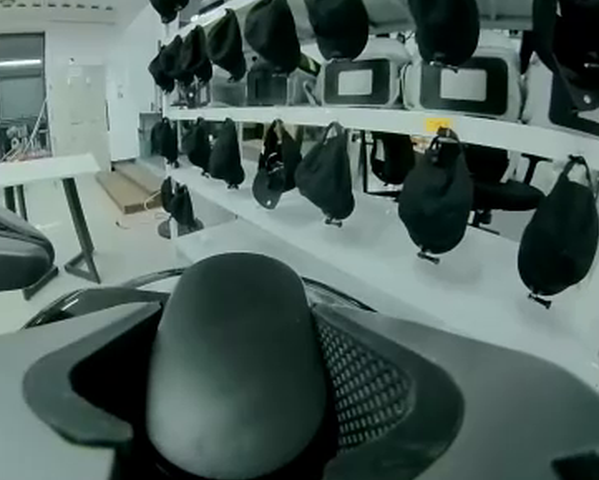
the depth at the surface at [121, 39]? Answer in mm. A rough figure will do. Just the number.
2584
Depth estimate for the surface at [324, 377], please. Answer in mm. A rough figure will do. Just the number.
97
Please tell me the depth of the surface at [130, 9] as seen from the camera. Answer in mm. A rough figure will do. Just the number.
2254
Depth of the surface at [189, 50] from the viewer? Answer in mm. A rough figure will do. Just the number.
771
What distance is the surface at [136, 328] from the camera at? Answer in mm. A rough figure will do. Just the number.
81
